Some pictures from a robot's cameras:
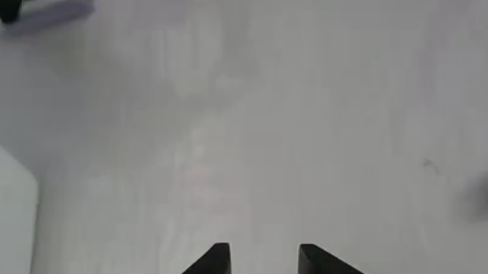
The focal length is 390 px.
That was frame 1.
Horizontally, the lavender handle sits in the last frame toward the left.
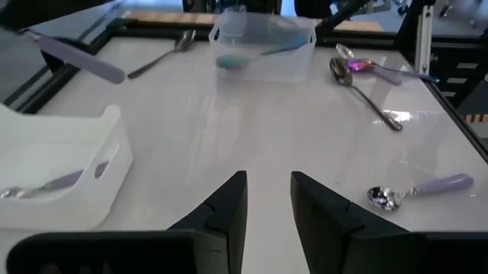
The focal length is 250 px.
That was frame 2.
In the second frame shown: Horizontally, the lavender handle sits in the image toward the right.
